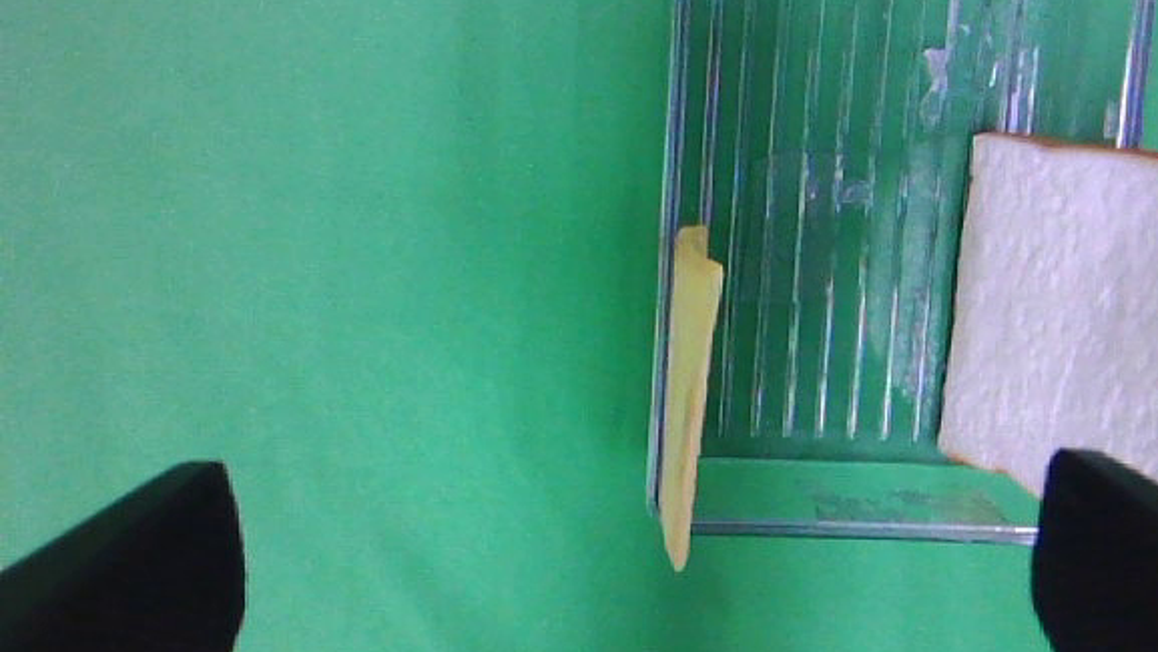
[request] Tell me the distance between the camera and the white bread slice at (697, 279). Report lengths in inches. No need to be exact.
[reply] 10 in
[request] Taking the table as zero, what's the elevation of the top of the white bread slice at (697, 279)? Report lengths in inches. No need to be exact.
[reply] 3 in
